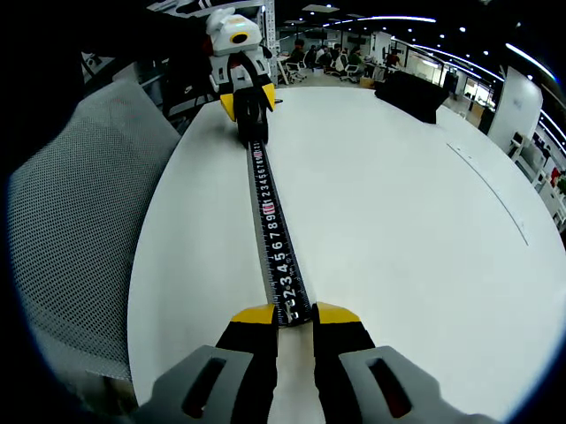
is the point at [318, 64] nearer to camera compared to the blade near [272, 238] no
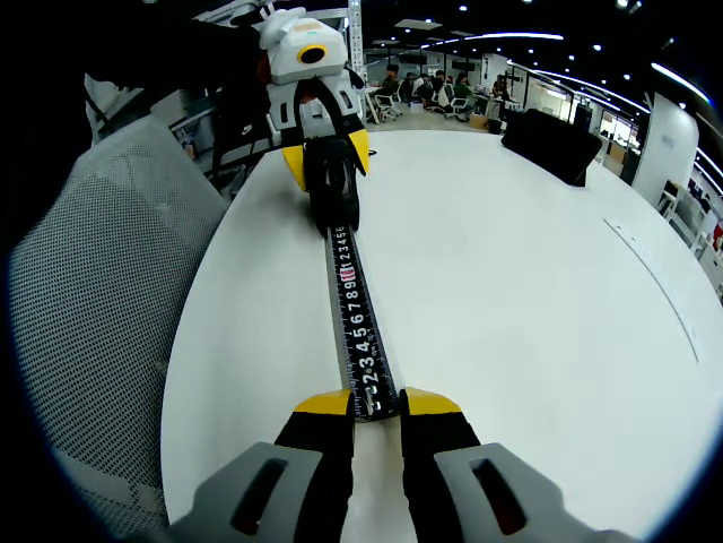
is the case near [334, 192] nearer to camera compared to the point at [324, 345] no
